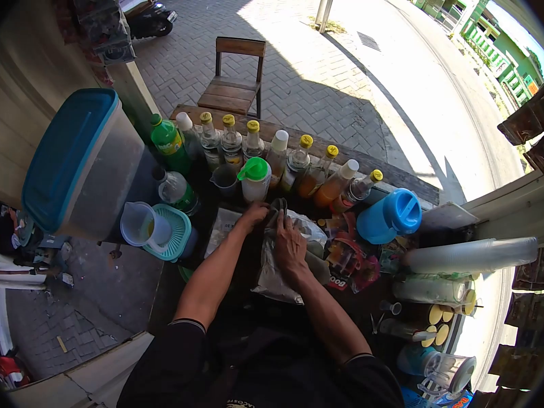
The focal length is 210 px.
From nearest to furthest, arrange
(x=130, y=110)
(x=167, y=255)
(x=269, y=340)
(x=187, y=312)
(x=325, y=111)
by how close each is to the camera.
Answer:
(x=187, y=312)
(x=269, y=340)
(x=167, y=255)
(x=130, y=110)
(x=325, y=111)

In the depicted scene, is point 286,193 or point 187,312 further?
point 286,193

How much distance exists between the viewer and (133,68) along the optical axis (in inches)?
13.98

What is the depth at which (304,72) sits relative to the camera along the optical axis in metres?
2.11

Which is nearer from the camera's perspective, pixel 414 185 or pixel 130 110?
pixel 130 110

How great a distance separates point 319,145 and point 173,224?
490 mm

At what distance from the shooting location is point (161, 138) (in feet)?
1.58

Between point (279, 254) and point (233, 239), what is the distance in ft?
0.40

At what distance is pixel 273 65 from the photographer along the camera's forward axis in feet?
6.69

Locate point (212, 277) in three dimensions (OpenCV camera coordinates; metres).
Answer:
(-0.115, 0.143, 0.379)

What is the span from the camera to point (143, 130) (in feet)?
1.89

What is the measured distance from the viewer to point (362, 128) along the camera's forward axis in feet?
6.39

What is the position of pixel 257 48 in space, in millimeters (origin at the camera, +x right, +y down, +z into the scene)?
(-73, -867, 932)

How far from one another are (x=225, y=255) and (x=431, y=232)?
2.395 ft

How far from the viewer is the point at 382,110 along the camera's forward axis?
6.770 feet

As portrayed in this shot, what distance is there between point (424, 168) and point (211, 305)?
7.939ft

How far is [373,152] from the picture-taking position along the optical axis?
73.25 inches

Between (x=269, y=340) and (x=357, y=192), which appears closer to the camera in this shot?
(x=269, y=340)

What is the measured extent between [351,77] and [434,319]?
261.5 cm

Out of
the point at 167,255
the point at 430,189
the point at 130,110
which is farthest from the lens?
the point at 430,189

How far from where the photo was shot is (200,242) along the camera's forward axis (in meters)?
0.63

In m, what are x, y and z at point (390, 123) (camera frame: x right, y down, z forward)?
(1.368, -0.922, 2.002)

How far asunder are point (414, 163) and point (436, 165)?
404mm
